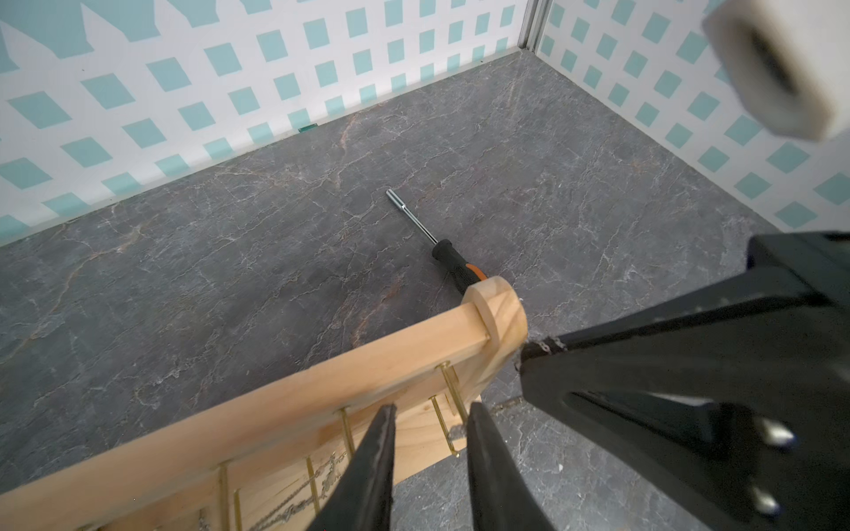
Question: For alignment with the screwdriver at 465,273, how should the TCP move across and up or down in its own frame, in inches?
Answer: right: 1.5, down: 2.5

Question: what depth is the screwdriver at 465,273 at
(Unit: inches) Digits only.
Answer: 12.0

